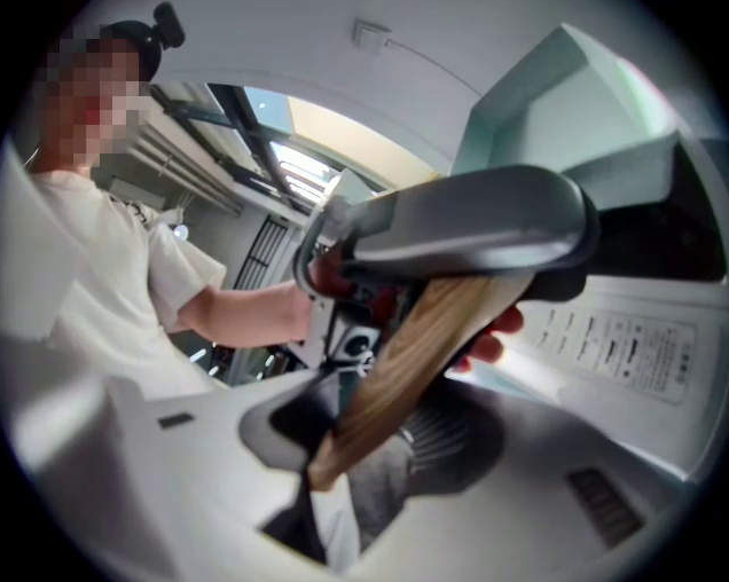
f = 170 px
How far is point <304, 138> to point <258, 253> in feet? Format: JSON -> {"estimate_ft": 15.3}
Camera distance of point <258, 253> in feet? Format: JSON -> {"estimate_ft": 16.2}
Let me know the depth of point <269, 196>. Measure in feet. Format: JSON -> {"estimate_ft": 12.1}
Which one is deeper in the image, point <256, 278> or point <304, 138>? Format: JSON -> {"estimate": "point <256, 278>"}
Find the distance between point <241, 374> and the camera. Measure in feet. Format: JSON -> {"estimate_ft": 16.1}
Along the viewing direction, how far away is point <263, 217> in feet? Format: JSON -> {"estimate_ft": 16.1}
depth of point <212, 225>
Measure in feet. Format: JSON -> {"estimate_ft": 14.9}
